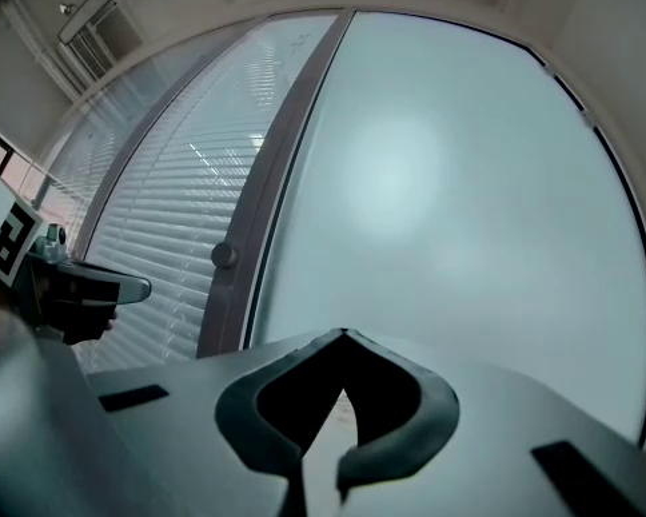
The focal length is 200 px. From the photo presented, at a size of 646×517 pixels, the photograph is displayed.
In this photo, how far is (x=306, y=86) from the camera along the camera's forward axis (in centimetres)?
31.7

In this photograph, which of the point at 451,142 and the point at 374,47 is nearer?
the point at 451,142

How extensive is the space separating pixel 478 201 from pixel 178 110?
700mm

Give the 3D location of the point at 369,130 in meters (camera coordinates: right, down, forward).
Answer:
(0.076, -0.220, 0.296)

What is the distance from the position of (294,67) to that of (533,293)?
0.67 meters

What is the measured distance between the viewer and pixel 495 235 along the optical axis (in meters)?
0.22

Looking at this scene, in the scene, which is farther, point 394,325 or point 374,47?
point 374,47

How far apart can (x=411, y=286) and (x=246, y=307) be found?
19.3 centimetres

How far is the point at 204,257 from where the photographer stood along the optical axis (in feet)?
0.88

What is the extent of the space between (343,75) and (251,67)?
0.27 metres

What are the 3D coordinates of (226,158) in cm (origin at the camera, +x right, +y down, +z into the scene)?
(-17.2, -16.7, 30.9)

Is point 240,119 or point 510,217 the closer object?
point 510,217

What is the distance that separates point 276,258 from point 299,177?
124 millimetres

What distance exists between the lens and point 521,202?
230mm

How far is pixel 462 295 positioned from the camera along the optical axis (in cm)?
21.5

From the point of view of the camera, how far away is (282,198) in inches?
10.83

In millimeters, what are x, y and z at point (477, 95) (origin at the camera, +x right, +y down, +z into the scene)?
(347, -366, 287)

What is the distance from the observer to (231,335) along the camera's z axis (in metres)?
0.22

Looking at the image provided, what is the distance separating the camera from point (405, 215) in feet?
0.82

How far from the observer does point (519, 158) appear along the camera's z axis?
0.801 feet

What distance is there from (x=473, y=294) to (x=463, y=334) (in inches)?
2.02
